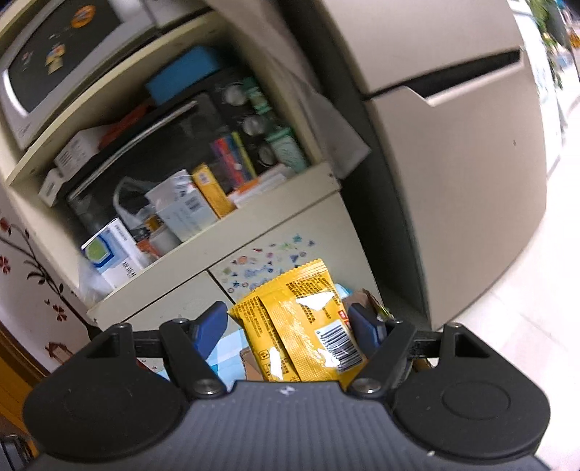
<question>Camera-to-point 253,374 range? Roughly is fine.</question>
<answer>33 centimeters.</answer>
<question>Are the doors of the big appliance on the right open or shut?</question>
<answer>Shut</answer>
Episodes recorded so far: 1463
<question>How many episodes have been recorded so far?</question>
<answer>So far, 1463 episodes have been recorded.</answer>
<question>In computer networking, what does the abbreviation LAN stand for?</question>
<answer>Local area network</answer>
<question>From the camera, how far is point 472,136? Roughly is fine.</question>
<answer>36 centimeters.</answer>
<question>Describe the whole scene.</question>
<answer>A black two-fingered gripper is in the foreground, with a shiny yellow packet bearing a barcode between its fingers. Behind it is a pale shelving unit holding a dark oven-like appliance, boxes and other small items, with stickers on a panel below. A tall beige appliance stands to the right beside a white floor.</answer>
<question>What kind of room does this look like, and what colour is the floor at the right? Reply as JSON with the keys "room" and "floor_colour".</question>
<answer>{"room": "kitchen", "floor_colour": "white"}</answer>
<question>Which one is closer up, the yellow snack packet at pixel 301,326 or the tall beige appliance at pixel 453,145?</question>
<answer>The yellow snack packet.</answer>
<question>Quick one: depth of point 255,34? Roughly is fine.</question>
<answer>30 centimeters.</answer>
